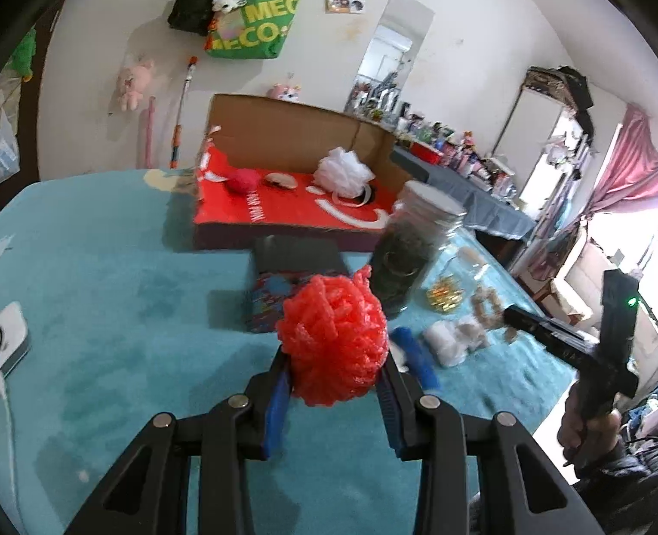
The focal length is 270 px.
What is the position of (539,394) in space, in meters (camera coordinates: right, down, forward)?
(0.270, 0.156, 0.226)

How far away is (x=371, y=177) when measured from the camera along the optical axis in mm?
467

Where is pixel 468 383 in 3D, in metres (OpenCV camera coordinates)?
(0.141, 0.114, 0.219)

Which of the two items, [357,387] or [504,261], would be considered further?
[504,261]

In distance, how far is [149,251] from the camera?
0.23m

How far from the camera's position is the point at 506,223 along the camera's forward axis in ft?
4.08

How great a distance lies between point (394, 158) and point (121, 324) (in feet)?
3.66

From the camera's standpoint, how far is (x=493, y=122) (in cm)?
152.6

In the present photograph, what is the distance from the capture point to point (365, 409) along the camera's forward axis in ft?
0.57

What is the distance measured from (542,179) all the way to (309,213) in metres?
2.04

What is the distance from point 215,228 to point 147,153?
1.19m

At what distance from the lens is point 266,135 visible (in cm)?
42.7

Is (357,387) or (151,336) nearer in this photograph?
(357,387)

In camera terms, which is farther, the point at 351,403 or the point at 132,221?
the point at 132,221

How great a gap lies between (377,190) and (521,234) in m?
1.47

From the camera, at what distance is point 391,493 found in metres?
0.12

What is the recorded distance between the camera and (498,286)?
1.355 ft

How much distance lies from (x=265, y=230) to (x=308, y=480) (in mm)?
219

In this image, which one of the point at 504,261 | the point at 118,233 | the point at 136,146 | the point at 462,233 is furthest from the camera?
the point at 504,261

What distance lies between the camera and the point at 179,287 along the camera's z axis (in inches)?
8.17

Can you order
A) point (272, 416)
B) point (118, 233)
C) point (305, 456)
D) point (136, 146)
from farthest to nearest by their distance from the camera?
point (136, 146), point (118, 233), point (305, 456), point (272, 416)

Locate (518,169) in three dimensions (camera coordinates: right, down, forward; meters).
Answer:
(1.419, -0.767, 1.512)

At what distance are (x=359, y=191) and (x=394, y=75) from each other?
1231 mm
